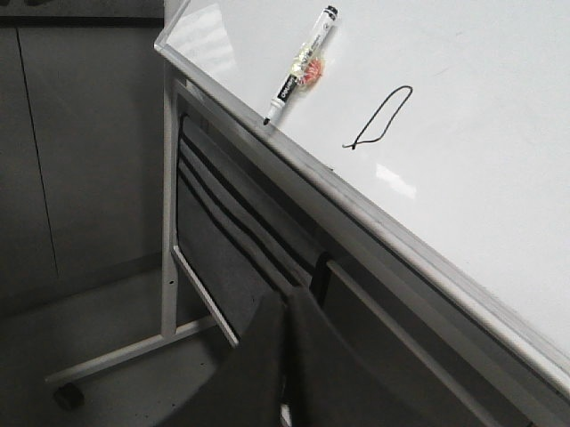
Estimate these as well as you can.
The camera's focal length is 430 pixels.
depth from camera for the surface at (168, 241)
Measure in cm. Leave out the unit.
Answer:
94.2
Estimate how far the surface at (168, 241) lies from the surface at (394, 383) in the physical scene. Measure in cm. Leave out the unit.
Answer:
61.6
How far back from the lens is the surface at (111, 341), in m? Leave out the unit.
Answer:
1.229
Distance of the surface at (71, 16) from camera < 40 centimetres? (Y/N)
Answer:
N
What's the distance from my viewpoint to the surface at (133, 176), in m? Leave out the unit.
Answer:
1.143
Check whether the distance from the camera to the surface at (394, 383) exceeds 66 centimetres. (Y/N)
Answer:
N
